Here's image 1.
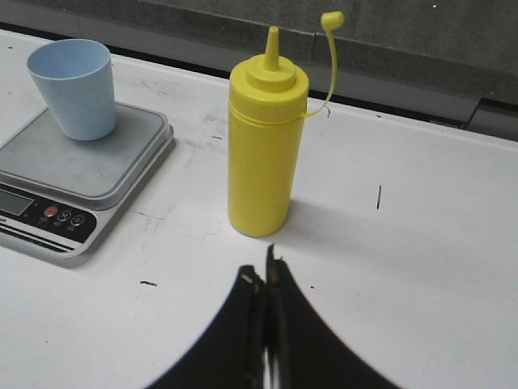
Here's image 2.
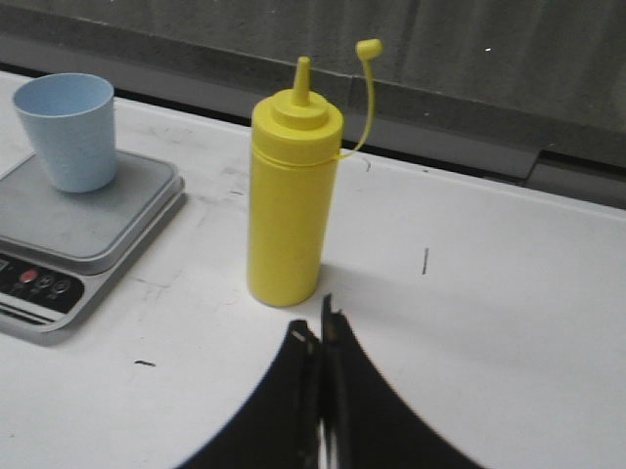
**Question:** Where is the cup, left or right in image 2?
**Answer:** left

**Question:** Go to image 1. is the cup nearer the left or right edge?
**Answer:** left

